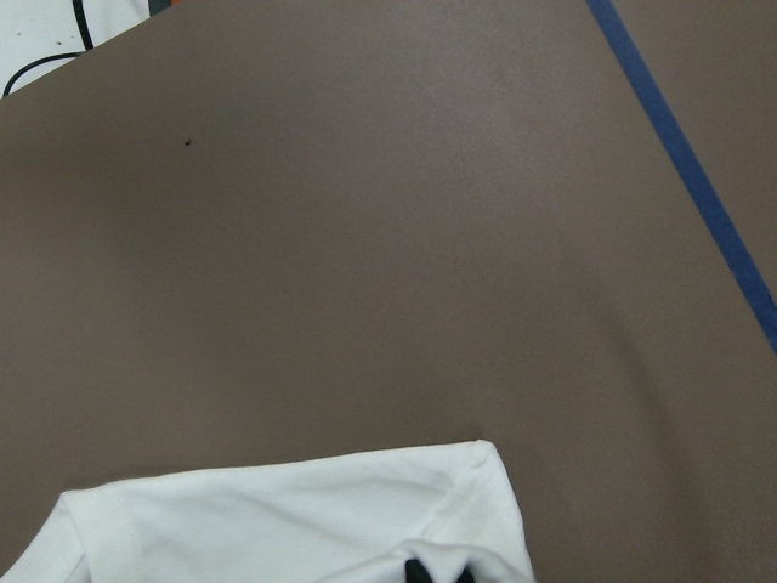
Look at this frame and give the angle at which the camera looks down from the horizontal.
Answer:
Roughly 77°.
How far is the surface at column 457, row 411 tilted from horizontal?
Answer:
Roughly 0°.
